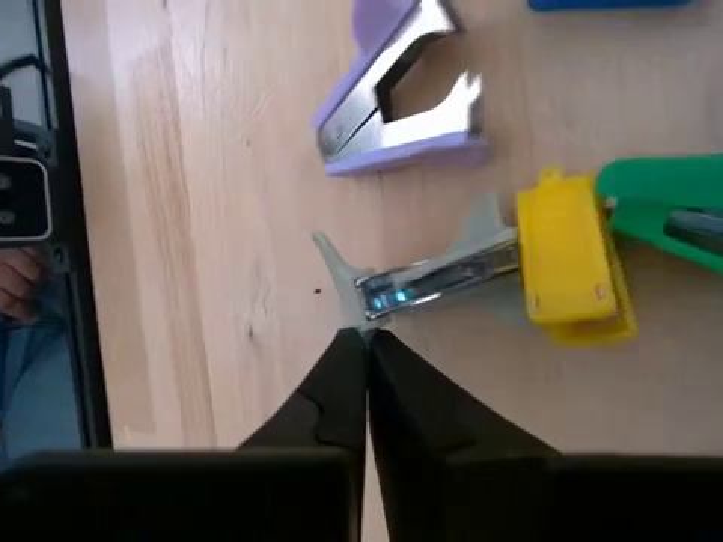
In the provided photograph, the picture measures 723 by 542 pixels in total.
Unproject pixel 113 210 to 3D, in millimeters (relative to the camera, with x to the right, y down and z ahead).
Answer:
(-126, -31, 240)

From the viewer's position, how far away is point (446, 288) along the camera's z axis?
0.417 ft

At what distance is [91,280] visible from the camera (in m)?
0.263

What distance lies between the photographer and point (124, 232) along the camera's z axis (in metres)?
0.237

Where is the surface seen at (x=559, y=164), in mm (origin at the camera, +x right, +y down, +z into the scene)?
(50, -27, 128)

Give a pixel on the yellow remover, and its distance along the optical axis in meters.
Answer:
(571, 259), 0.104 meters

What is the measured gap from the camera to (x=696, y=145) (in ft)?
0.370

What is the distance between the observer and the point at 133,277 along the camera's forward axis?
0.236 meters

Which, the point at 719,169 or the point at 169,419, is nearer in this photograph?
the point at 719,169

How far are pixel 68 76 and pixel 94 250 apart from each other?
98mm

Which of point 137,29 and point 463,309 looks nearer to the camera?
point 463,309

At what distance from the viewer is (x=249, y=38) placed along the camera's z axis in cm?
18.0

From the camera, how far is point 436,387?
0.077 meters

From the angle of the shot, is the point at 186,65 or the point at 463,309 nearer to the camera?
the point at 463,309

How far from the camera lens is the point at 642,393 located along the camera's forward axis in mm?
123

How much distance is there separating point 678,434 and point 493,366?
0.147 ft

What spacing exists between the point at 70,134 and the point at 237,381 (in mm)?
173

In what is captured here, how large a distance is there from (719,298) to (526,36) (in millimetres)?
77
